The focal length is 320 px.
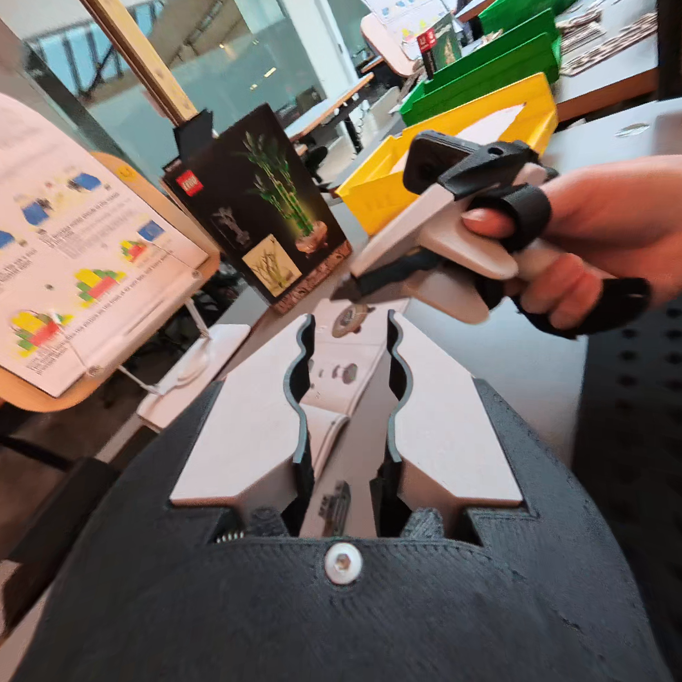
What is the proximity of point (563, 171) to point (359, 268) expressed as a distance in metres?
0.473

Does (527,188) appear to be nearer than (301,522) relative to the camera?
Yes

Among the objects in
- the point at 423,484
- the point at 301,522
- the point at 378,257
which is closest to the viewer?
the point at 423,484

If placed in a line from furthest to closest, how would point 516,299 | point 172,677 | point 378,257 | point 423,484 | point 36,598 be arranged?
point 36,598 → point 516,299 → point 378,257 → point 423,484 → point 172,677

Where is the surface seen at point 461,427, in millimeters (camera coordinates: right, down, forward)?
(30, 22, 77)

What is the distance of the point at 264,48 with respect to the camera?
15.737 ft

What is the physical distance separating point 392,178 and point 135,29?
324.4 cm

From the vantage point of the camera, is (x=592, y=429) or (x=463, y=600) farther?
(x=592, y=429)

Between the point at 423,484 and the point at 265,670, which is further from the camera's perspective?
the point at 423,484

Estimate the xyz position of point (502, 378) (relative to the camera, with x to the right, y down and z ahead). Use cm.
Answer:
(14.5, 3.3, 27.5)

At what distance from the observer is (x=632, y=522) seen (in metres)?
0.158

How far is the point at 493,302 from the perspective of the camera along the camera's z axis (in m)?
0.185

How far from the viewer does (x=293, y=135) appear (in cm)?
229.8

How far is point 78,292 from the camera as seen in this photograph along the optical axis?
1.445 ft

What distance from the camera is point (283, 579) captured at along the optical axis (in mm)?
48

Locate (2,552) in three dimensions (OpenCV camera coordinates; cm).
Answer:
(-200.9, 126.3, 195.6)

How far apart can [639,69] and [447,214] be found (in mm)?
646

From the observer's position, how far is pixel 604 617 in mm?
45

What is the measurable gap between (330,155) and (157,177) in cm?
242.7

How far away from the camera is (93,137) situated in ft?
12.023

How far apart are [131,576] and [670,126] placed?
64.6cm

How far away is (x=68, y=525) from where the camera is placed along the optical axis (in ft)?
1.418

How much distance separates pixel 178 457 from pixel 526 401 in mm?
260
